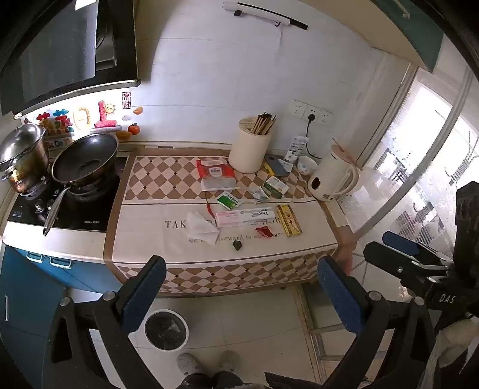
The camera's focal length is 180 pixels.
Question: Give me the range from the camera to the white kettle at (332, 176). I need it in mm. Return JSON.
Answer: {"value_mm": 718}

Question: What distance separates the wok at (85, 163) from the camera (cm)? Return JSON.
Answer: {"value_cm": 55.5}

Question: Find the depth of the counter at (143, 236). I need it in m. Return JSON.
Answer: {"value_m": 0.512}

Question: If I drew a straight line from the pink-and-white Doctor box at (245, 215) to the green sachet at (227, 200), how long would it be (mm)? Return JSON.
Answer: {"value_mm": 90}

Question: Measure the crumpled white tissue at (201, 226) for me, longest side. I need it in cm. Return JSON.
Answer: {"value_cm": 11.9}

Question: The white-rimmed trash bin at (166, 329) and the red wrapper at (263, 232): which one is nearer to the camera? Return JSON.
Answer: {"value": "red wrapper"}

